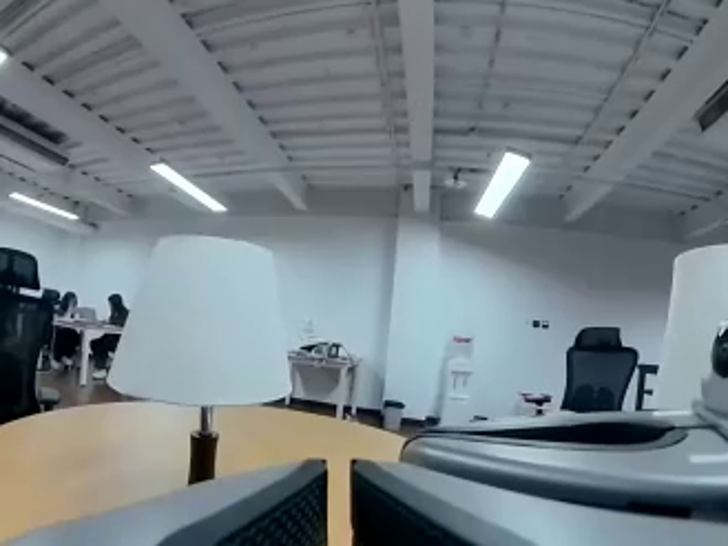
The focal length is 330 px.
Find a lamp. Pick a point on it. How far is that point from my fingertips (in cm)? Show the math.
Where the fingertips would meet: at (364, 447), depth ≈ 11.0 cm
Lamp: at (204, 334), depth ≈ 31.0 cm
Ahead = object depth - fingertip depth = 31.0 - 11.0 = 20.0 cm
Right of the fingertips ≈ -14.2 cm
Down from the fingertips ≈ -1.4 cm
Total distance = sqrt(ahead^2 + right^2 + down^2) = sqrt(20.0^2 + (-14.2)^2 + (-1.4)^2) = 24.6 cm
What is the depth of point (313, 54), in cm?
217.8
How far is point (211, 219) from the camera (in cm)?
490.1
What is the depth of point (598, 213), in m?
3.70
